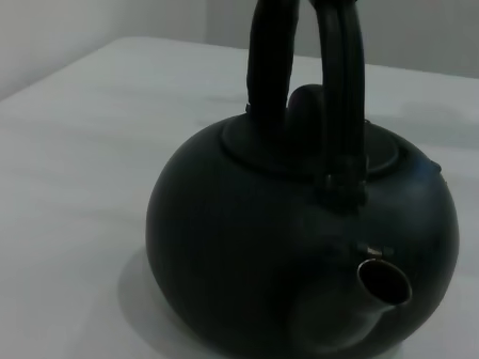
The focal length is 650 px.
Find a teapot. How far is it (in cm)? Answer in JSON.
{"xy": [302, 235], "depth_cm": 23.0}
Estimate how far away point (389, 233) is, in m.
0.231
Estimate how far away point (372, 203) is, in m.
0.233
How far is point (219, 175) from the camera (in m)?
0.259
